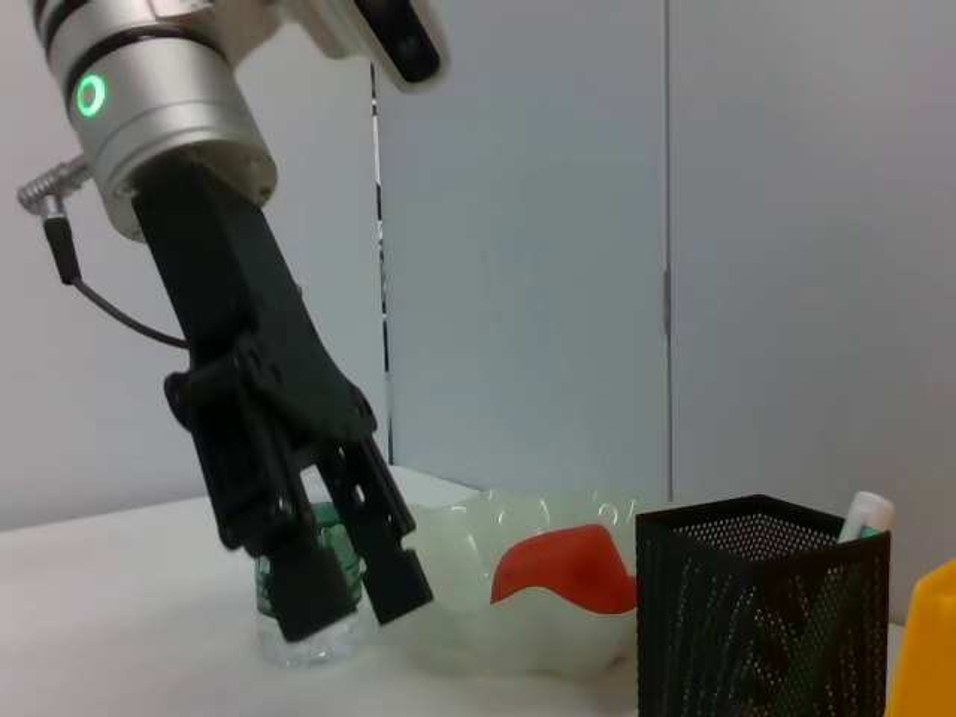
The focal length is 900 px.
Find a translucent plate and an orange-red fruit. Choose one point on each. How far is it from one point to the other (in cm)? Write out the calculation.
Translucent plate: pixel (493, 622), depth ~ 44.9 cm
Orange-red fruit: pixel (562, 572), depth ~ 49.2 cm
Gap in the image plane ~ 4.0 cm
Depth gap = 49.2 - 44.9 = 4.3 cm
Total distance = sqrt(gap in the image plane**2 + depth gap**2) = sqrt(4.0**2 + 4.3**2) = 5.9 cm
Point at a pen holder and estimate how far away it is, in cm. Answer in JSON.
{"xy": [755, 613], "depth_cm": 33.0}
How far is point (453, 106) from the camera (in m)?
0.85
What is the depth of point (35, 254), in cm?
80.8
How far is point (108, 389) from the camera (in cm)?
85.2
